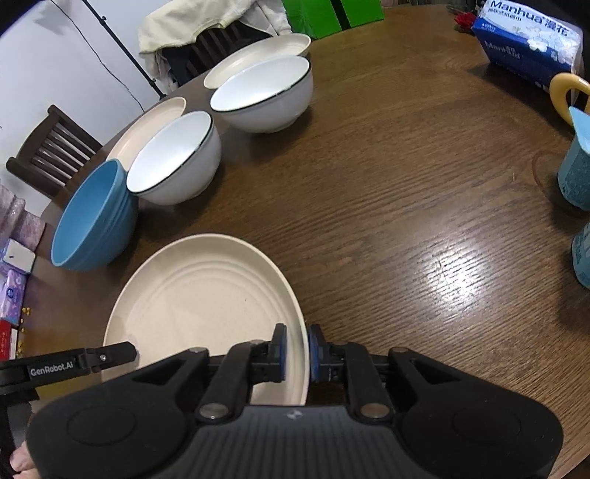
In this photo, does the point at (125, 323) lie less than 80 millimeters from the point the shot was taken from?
no

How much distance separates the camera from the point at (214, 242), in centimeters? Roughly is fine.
19 centimeters

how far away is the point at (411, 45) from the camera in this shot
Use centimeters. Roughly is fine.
29 centimeters

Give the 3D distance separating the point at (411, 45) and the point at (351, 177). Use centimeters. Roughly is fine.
31 centimeters

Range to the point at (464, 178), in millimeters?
184 millimeters

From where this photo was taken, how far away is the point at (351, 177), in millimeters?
220 millimeters

